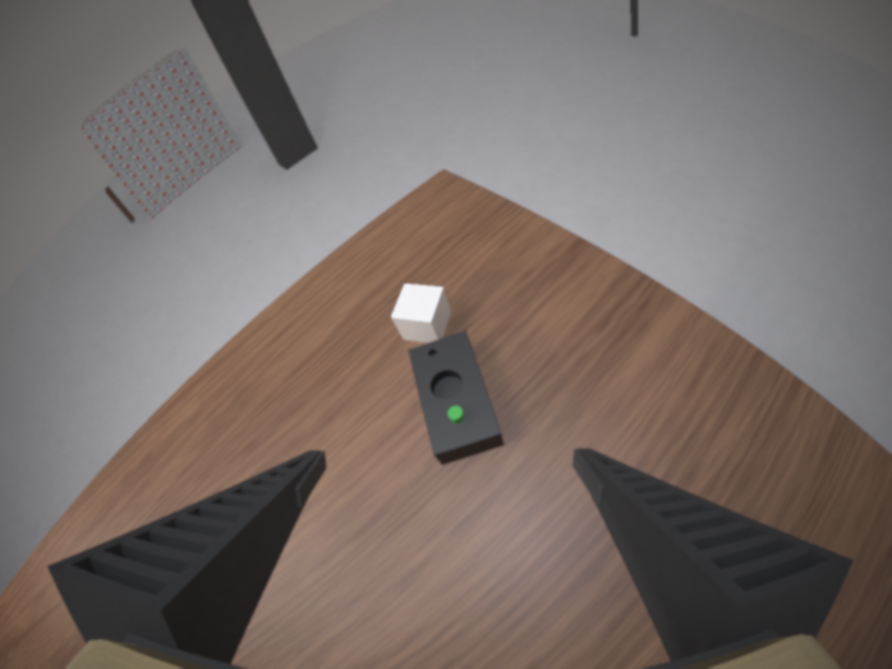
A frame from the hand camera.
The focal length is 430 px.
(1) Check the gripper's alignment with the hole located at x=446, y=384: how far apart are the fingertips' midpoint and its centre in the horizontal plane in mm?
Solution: 77
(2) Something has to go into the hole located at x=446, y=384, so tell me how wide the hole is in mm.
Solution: 20
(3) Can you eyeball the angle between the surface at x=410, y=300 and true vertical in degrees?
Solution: 90
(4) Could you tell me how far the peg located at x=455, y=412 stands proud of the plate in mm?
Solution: 7
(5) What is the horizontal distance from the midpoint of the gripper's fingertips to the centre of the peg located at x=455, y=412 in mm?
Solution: 54
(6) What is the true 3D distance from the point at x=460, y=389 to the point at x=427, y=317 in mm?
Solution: 53
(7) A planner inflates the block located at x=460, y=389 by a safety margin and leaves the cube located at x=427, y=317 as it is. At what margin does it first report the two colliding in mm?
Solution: 10
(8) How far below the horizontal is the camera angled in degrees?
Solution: 55
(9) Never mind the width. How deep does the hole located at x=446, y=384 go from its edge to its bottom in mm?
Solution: 10
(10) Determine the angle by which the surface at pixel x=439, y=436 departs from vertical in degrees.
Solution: 90
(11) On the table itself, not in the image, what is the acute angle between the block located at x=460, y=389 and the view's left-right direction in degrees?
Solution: 76
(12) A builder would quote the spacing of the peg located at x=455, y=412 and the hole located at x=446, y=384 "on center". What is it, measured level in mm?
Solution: 23
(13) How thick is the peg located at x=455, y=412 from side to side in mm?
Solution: 8
